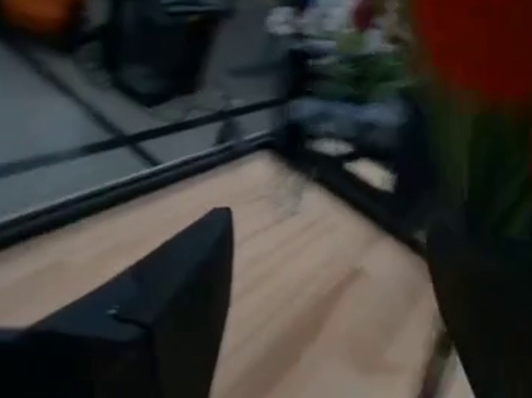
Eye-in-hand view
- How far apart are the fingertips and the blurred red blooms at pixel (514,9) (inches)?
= 2.3
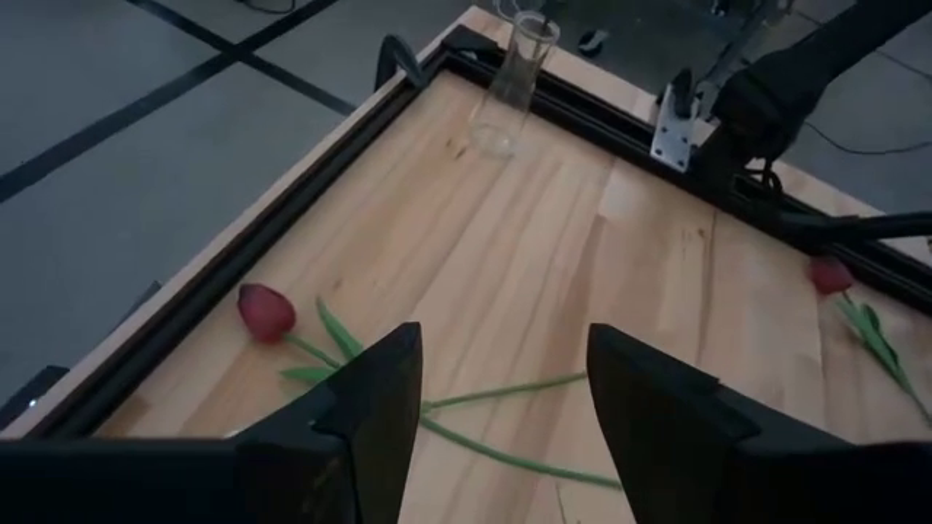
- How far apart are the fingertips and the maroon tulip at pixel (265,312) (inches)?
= 10.8
